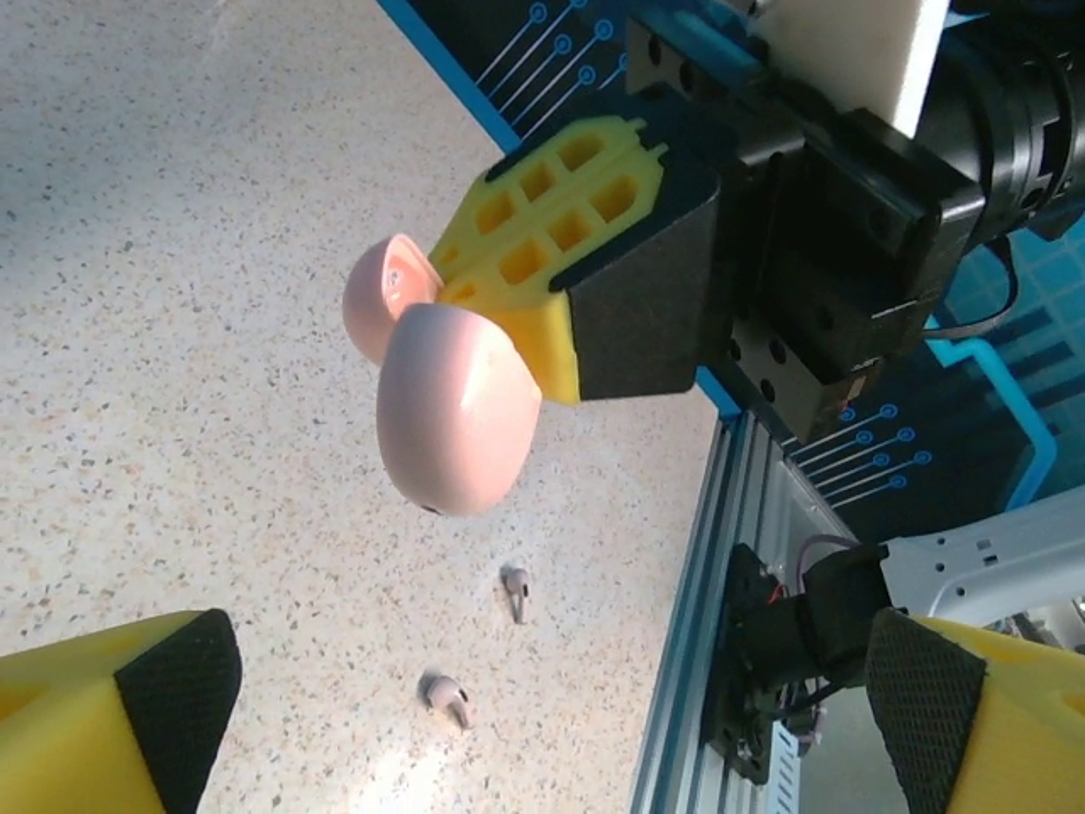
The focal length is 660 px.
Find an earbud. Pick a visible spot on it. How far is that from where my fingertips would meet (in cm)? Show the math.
Where the fingertips would meet: pixel (551, 648), depth ≈ 9.3 cm
Earbud: pixel (446, 696), depth ≈ 33.6 cm
Ahead = object depth − fingertip depth = 33.6 − 9.3 = 24.3 cm
Right of the fingertips ≈ -5.0 cm
Down from the fingertips ≈ 11.4 cm
Total distance = √(ahead² + right² + down²) = √(24.3² + (-5.0)² + 11.4²) = 27.3 cm
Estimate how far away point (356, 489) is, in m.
0.364
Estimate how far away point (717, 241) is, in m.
0.139
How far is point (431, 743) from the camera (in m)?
0.326
